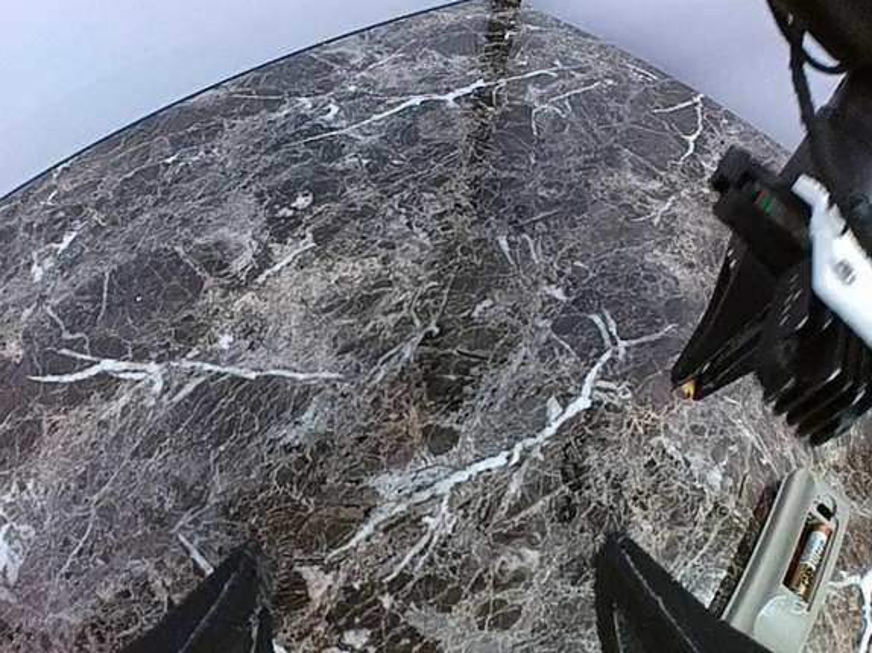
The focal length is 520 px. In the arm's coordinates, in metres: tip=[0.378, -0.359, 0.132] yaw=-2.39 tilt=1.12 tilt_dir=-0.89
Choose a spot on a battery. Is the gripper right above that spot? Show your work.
Battery: pixel (819, 532)
Going straight down, the gripper lands at: (398, 613)
Error right in the picture ≈ 0.210 m
Error up in the picture ≈ 0.009 m
Picture right, in the arm's axes = (cos(yaw), sin(yaw)) = (cos(-2.39), sin(-2.39)) = (-0.731, -0.683)
Picture up, in the arm's axes = (-sin(yaw), cos(yaw)) = (0.683, -0.731)
Move = error right * picture right + error up * picture up = 0.210 * (-0.731, -0.683) + 0.009 * (0.683, -0.731) = (-0.147, -0.150) m
Target = tip + move = (0.378, -0.359) + (-0.147, -0.150) = (0.231, -0.509) m
Length of the move = sqrt((-0.147)^2 + (-0.150)^2) = 0.210 m
Lined up (within 0.02 m)? 0.210 >= 0.02, so no
